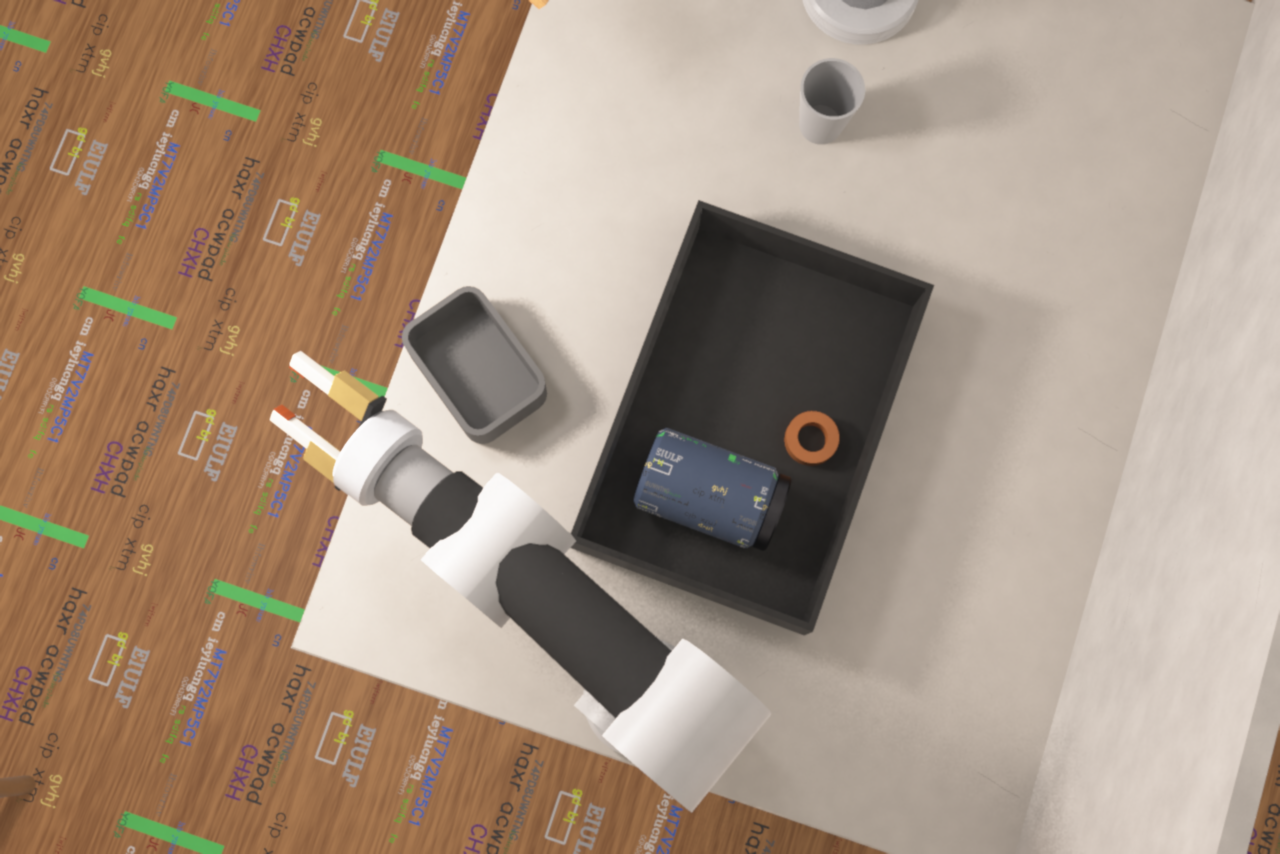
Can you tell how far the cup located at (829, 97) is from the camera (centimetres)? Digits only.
170
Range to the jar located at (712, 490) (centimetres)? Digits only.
155
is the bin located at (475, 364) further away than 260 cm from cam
nope
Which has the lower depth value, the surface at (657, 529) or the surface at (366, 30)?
surface at (657, 529)
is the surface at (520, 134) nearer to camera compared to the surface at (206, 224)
yep
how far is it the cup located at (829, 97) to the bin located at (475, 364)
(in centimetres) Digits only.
48
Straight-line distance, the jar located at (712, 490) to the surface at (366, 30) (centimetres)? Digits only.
136
